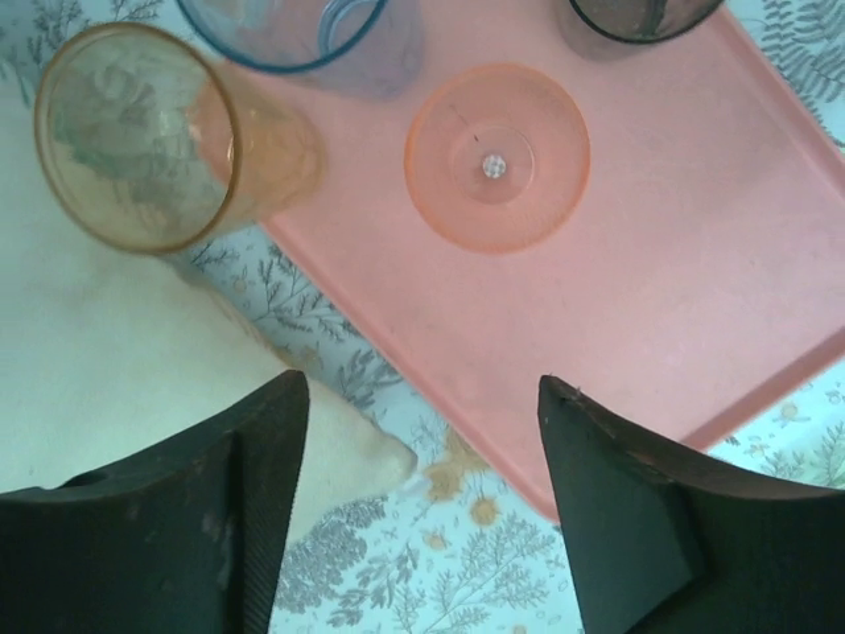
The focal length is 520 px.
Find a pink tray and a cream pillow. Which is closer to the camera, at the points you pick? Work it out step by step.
Pink tray: at (684, 297), depth ≈ 31.4 cm
Cream pillow: at (122, 353), depth ≈ 24.4 cm
Comparison: 24.4 < 31.4
Closer to the camera: cream pillow
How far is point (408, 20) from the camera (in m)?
0.293
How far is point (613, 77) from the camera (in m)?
0.289
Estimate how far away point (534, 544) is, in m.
0.375
